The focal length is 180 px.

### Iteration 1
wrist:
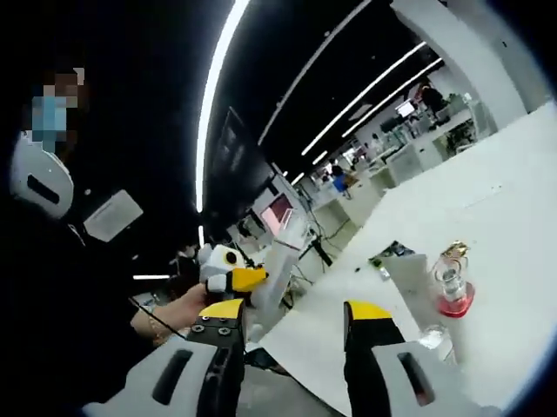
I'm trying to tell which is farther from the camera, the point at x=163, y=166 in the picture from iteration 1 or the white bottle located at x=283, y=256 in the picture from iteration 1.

The farther one is the point at x=163, y=166 in the picture from iteration 1.


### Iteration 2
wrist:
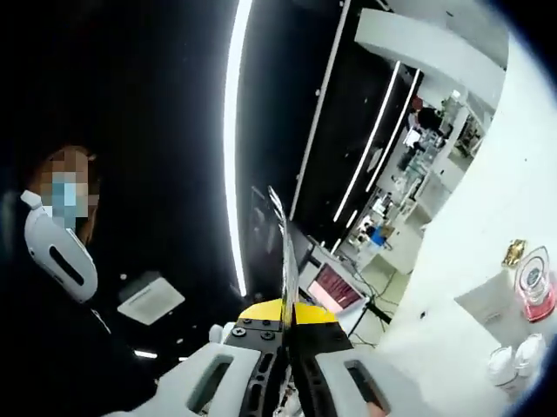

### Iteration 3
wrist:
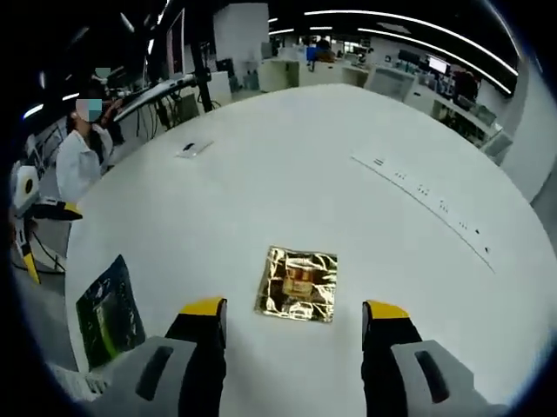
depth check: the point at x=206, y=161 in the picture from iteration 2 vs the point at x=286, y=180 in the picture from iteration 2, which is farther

The point at x=286, y=180 in the picture from iteration 2 lies farther out.

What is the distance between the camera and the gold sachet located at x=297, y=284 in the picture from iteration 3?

The gold sachet located at x=297, y=284 in the picture from iteration 3 sits about 0.15 metres away.

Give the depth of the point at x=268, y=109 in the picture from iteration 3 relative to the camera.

0.42 metres or so.

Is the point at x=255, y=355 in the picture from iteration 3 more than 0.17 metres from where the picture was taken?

no

